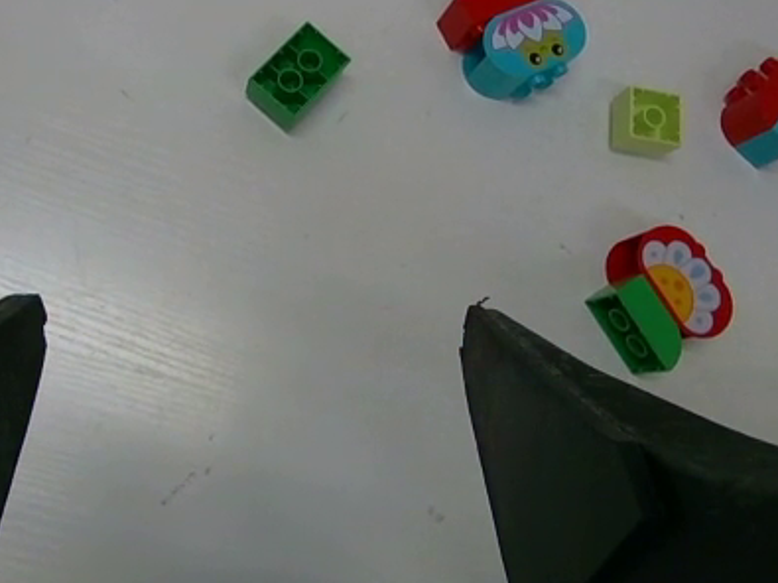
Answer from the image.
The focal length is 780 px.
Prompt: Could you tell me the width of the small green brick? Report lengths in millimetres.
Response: 33 mm

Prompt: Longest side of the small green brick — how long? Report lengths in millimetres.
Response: 52 mm

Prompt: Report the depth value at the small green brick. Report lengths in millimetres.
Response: 396 mm

